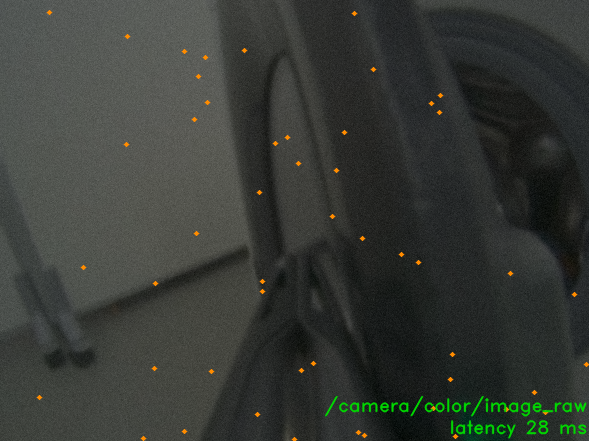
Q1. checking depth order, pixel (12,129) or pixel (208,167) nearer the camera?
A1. pixel (12,129)

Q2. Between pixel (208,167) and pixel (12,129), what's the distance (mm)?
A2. 453

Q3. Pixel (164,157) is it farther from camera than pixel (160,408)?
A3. Yes.

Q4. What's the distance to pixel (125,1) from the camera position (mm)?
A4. 850

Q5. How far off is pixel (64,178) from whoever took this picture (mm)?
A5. 826

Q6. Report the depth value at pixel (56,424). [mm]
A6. 673

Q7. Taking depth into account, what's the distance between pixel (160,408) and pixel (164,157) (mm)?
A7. 624

